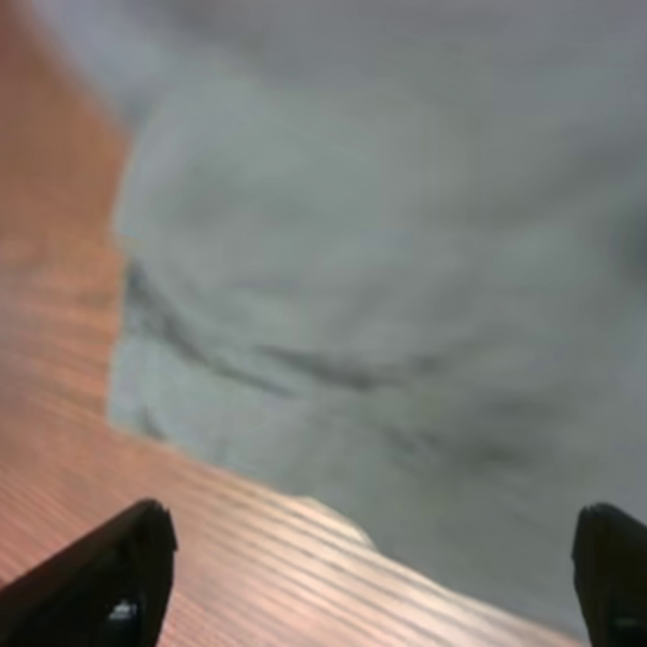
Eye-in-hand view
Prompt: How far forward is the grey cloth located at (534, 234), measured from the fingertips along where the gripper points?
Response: 140 mm

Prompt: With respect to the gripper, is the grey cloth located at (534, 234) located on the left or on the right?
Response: right

